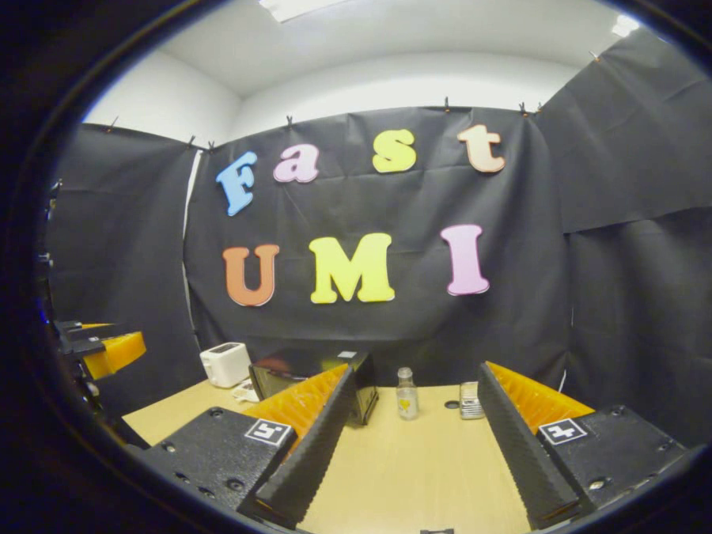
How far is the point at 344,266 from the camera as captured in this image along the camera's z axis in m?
1.016

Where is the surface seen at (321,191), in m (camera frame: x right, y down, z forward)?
(-0.166, -0.380, 1.080)

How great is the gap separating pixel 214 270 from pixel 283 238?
36.9 cm

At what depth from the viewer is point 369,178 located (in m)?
1.039

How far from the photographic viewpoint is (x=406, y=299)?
3.046ft

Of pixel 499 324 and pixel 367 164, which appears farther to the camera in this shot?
pixel 367 164

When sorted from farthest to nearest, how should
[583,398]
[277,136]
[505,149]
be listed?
[277,136] → [505,149] → [583,398]

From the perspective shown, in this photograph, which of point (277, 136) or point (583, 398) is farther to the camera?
point (277, 136)

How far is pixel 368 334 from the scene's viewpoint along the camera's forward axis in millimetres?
959

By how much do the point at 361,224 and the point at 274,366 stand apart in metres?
0.693

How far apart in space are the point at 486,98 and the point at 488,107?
0.303 feet

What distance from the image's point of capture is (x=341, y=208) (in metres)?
1.061

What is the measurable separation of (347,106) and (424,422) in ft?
5.387

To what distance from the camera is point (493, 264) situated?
0.837 m

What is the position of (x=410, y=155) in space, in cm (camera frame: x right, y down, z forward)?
(21.8, -57.1, 101.5)

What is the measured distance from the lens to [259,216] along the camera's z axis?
1.101 meters

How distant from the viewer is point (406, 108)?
1.037 meters

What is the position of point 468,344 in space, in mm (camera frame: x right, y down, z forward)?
(408, 332, 830)

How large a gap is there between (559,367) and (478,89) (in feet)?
5.414

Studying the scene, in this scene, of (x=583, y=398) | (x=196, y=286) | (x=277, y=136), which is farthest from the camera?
(x=277, y=136)

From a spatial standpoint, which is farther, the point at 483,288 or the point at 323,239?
the point at 323,239

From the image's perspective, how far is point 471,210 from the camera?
0.894 meters

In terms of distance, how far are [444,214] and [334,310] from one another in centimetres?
61.8
